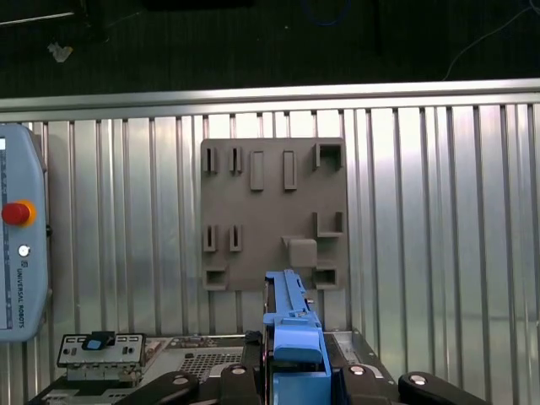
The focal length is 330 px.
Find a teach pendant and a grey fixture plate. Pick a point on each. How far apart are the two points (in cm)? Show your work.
Teach pendant: at (17, 245), depth ≈ 44.3 cm
Grey fixture plate: at (274, 212), depth ≈ 47.6 cm
Gap in the image plane ≈ 34.8 cm
Depth gap = 47.6 - 44.3 = 3.3 cm
Total distance = √(gap in the image plane² + depth gap²) = √(34.8² + 3.3²) = 35.0 cm
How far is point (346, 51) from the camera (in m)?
1.30
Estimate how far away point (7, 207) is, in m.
0.42
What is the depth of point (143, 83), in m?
1.31
